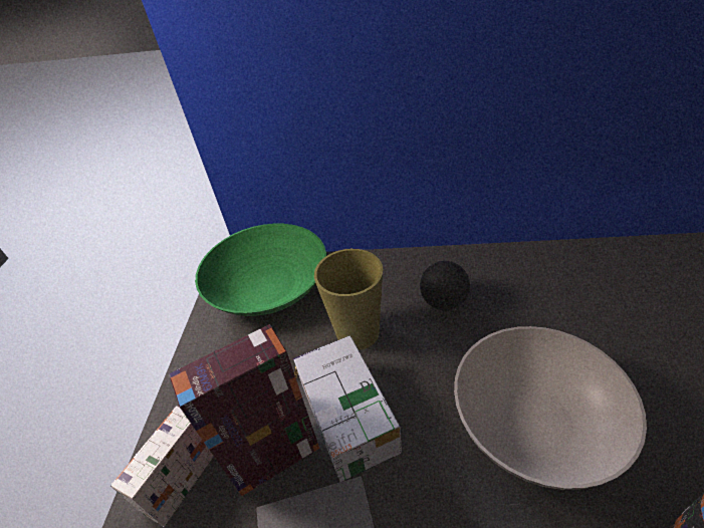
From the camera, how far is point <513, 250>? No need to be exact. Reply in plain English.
Seen from the camera, point <513, 250> lies at a depth of 0.68 metres.

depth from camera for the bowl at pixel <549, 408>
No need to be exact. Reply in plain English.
From the lens, the bowl at pixel <549, 408> is about 0.49 metres away.

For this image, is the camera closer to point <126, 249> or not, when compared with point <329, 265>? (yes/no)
no

